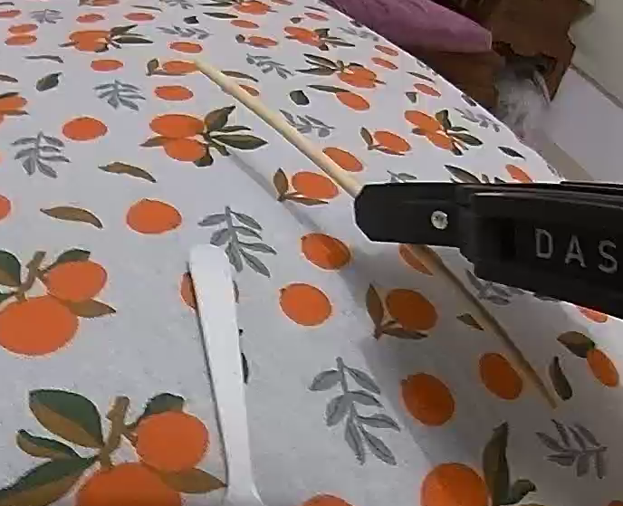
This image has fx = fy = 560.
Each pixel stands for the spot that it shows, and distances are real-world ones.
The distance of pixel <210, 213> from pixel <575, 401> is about 17 centimeters.
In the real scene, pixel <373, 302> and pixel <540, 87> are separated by 165 centimeters, point to point.
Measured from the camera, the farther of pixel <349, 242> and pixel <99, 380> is pixel <349, 242>.
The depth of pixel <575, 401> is 21 centimeters.
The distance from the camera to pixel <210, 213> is 22 centimeters.
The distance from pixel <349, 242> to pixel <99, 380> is 12 centimeters.
